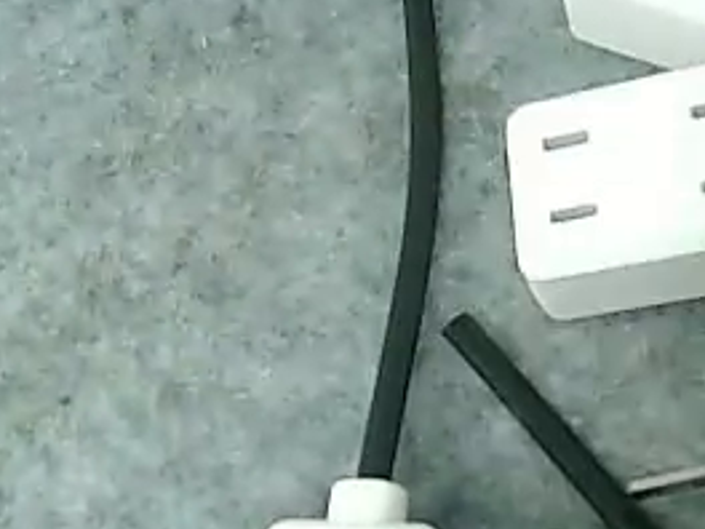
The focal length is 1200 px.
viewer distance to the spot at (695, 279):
173 mm
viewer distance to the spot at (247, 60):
238 mm
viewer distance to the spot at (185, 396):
209 mm
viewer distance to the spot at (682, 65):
198 mm
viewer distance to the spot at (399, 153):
217 mm
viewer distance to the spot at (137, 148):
237 mm
